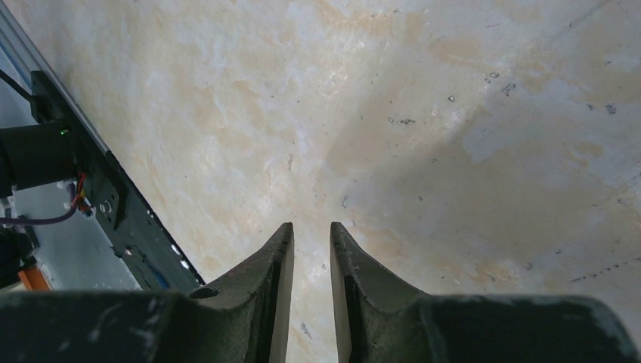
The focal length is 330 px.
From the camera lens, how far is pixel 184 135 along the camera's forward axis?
0.239 meters

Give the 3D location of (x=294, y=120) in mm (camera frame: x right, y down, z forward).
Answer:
(-14, -33, 172)

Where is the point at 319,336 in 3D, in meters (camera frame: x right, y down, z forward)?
(-0.001, 0.100, 0.214)

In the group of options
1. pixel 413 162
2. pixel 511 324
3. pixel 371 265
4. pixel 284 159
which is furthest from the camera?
pixel 284 159

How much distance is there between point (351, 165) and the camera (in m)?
0.159

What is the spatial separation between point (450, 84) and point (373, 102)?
0.033 metres

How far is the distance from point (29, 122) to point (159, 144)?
332 millimetres

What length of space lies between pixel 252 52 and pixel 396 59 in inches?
3.30

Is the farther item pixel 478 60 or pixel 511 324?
pixel 478 60

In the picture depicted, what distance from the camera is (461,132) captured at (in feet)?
0.408

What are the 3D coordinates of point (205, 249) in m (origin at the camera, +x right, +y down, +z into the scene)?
(-0.095, 0.055, 0.270)

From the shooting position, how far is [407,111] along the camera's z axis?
5.29 inches

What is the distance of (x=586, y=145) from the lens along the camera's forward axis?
103 mm

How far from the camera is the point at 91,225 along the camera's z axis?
0.417m

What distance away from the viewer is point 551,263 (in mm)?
119

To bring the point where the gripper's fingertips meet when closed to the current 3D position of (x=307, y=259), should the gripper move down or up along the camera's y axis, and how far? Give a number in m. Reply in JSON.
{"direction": "down", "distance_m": 0.026}

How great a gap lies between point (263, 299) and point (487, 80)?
103 mm

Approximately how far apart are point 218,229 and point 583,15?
0.767 ft

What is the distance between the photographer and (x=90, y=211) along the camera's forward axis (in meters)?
0.401

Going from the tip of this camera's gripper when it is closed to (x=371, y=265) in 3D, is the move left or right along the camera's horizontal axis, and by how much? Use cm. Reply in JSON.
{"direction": "right", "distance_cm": 1.9}

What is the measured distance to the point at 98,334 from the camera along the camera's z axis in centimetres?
3.0

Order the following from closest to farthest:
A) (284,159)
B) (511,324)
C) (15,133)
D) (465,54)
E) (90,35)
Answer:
(511,324), (465,54), (284,159), (90,35), (15,133)

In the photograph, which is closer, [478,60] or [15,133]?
[478,60]

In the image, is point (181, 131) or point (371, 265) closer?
point (371, 265)

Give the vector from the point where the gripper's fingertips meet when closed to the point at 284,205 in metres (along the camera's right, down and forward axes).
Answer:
(-0.018, -0.008, 0.047)

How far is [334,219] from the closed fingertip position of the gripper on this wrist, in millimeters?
29

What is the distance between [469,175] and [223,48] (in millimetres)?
150
